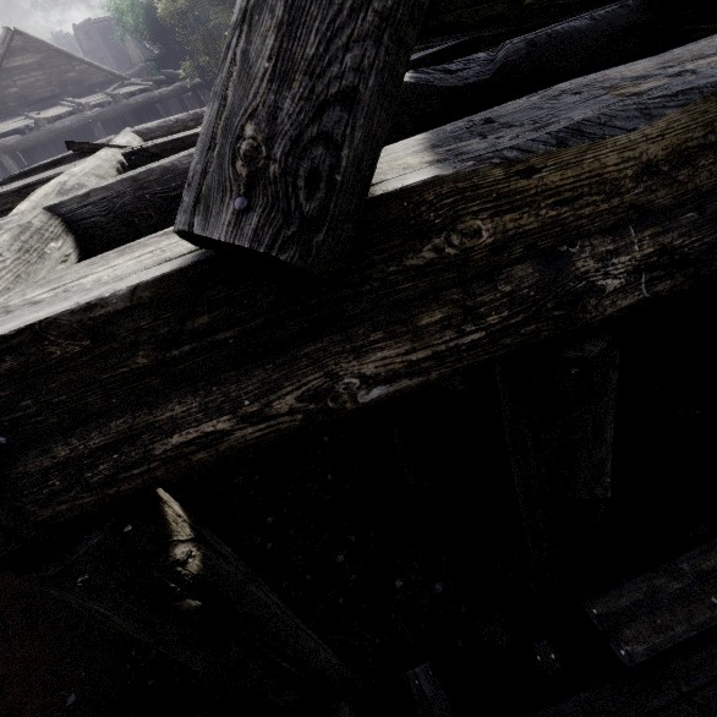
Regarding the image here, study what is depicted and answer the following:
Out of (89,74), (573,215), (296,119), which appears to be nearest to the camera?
(296,119)

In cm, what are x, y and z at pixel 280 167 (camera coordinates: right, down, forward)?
(-17, -41, 83)

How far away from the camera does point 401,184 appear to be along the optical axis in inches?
44.2

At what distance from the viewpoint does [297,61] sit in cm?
82

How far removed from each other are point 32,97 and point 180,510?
27.6 metres

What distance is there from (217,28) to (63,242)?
39.1 metres

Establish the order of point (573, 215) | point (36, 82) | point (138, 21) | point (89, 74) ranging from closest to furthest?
point (573, 215) < point (36, 82) < point (89, 74) < point (138, 21)

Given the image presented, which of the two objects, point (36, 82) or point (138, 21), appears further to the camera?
point (138, 21)

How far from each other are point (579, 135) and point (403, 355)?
87 cm

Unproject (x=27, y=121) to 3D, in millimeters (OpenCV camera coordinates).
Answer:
(-15784, -11285, 18460)

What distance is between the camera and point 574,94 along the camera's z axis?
1.41 m

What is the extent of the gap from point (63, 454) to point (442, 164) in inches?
60.9

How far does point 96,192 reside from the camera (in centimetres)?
238

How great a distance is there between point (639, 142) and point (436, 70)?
1.88m

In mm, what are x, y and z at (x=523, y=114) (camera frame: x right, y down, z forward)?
(579, -861, 1383)

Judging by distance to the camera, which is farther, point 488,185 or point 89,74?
point 89,74

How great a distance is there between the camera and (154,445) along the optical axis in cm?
133

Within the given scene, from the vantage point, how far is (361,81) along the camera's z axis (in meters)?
0.89

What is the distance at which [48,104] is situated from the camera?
20014 millimetres

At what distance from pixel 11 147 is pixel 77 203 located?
74.7ft

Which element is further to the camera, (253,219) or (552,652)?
(552,652)

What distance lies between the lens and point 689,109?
1243mm

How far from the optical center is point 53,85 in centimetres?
2026
